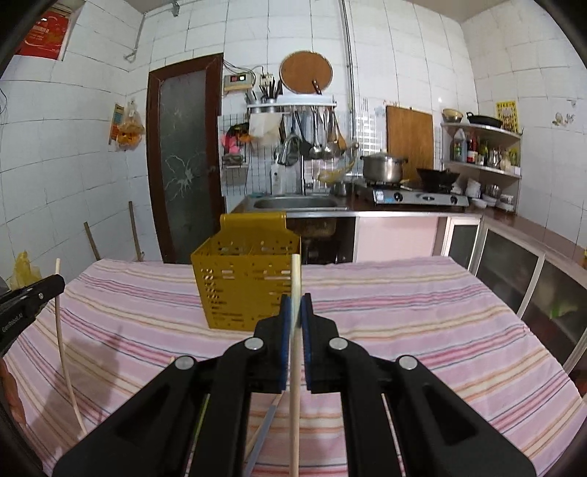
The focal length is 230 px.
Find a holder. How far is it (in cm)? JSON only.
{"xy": [242, 290], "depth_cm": 30.3}
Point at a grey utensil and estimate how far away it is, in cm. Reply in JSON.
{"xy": [266, 426], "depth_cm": 17.8}
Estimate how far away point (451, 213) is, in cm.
108.7
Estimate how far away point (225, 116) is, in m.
1.377
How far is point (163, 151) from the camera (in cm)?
145.4
